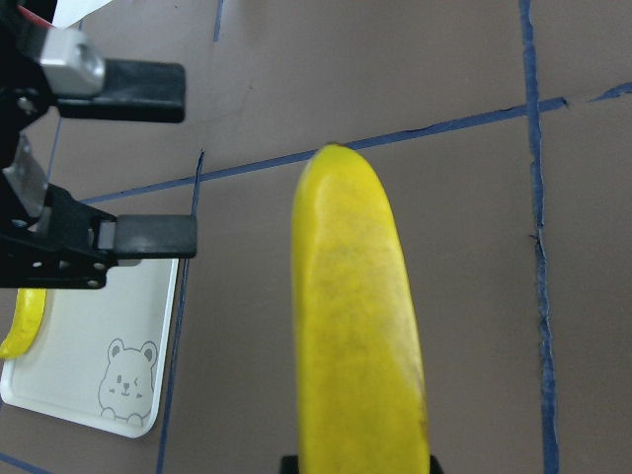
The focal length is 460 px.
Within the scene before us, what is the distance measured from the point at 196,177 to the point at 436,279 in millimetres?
354

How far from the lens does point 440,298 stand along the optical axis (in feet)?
1.263

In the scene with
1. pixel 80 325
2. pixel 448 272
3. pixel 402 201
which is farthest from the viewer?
pixel 80 325

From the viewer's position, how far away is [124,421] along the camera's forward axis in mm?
561

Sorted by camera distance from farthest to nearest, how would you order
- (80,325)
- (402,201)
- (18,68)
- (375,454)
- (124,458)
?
(80,325), (124,458), (402,201), (18,68), (375,454)

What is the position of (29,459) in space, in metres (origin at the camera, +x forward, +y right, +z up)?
(0.654, -0.415, -0.323)

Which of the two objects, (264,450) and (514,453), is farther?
(264,450)

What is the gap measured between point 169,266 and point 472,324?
0.384 metres

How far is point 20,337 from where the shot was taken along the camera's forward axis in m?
0.697

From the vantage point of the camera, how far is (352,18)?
1.686ft

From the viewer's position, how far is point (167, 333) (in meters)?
0.556

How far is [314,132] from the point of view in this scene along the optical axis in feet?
1.656

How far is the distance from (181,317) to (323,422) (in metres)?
0.473

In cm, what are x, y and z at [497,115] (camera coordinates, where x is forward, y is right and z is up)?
(39.5, 15.6, 10.4)

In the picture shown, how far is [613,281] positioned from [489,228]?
0.095 m

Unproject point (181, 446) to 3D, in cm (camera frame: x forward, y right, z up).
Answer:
(50.4, -15.0, -23.4)

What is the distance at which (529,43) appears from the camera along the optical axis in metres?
0.394

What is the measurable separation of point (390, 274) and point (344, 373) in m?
0.029

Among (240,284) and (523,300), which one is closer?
(523,300)

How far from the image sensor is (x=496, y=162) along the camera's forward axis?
386 millimetres

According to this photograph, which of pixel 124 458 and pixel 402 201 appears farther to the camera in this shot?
pixel 124 458

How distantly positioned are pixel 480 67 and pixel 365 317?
368mm

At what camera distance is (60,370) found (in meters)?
0.661
